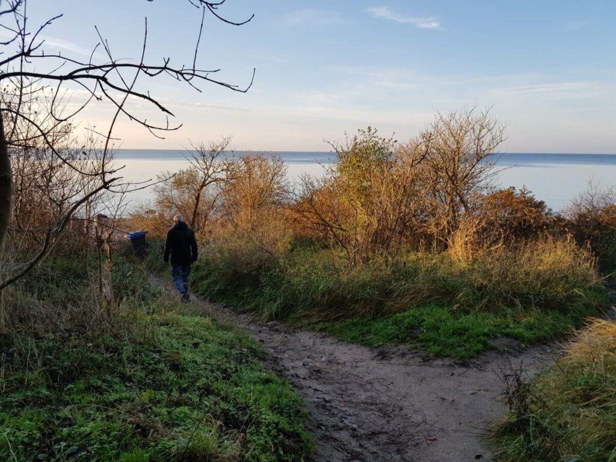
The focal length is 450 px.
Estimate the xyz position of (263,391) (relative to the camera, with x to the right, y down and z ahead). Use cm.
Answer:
(-51, 182, 510)

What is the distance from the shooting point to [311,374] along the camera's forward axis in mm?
6785

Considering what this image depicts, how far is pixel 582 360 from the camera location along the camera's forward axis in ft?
17.6

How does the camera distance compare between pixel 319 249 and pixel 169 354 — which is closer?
pixel 169 354

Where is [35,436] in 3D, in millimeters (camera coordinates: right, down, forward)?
(-1939, 1460, 3205)

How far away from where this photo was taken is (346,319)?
897cm

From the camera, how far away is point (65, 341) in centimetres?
484

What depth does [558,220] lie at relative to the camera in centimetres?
1502

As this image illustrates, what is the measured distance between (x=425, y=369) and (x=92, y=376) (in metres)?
4.58

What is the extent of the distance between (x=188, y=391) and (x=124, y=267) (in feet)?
24.4

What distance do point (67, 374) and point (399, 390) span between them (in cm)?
410

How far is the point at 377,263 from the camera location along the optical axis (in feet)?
33.6

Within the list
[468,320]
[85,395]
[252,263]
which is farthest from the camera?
[252,263]

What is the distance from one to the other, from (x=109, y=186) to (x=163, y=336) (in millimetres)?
4129

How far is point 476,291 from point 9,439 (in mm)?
7982

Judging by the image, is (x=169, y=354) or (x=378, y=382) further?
(x=378, y=382)

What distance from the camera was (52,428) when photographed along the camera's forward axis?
132 inches

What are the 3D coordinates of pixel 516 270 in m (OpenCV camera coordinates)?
(4.33, 0.82, 9.37)

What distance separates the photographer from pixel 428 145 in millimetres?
12945

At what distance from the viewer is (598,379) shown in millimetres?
4738

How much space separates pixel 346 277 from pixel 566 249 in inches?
238

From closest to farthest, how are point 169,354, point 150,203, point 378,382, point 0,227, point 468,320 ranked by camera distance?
point 0,227 → point 169,354 → point 378,382 → point 468,320 → point 150,203
